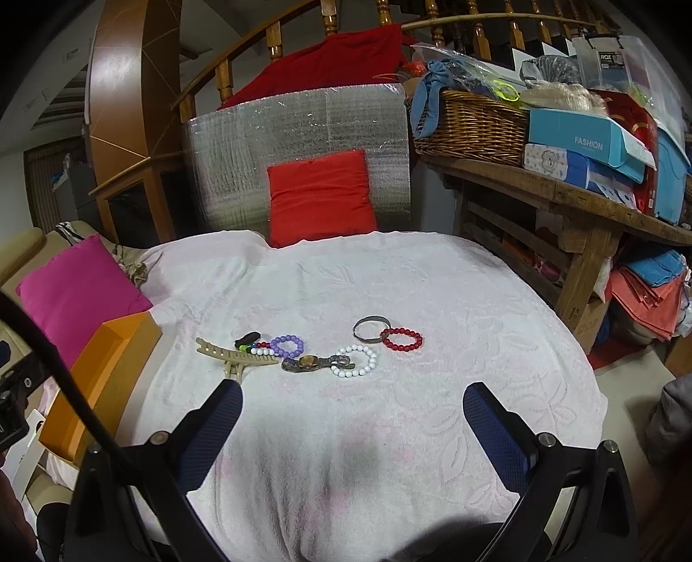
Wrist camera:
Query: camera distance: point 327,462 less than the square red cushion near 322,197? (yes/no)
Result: yes
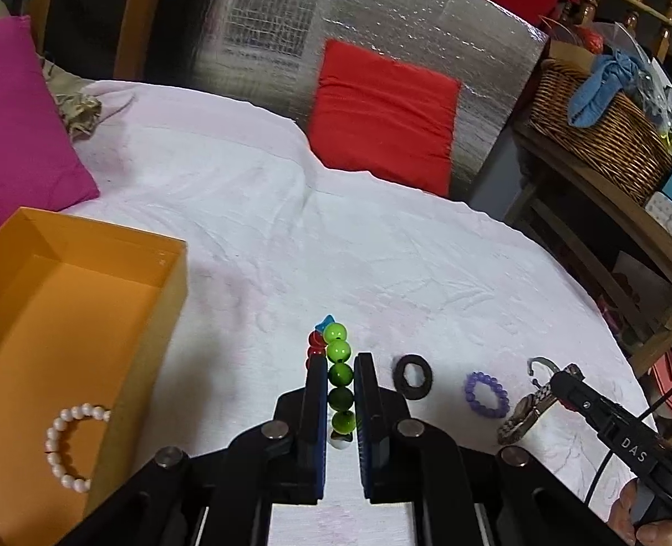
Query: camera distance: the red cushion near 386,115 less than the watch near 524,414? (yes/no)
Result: no
